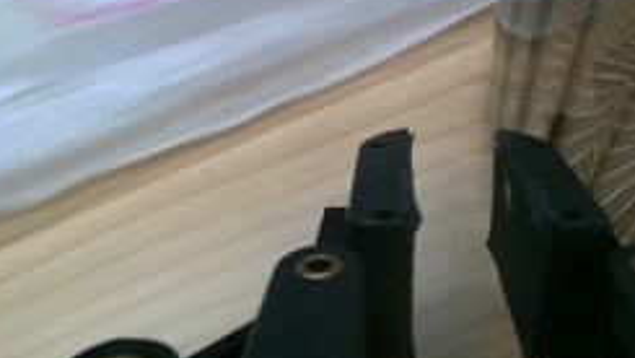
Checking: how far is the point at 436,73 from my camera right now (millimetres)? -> approximately 159 mm
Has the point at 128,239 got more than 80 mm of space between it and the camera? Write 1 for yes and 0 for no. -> 1
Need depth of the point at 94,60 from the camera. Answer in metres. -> approximately 0.173 m
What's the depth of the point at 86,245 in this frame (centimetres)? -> approximately 14.0 cm
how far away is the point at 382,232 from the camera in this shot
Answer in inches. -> approximately 3.0 in
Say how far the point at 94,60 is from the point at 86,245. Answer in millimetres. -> approximately 61 mm
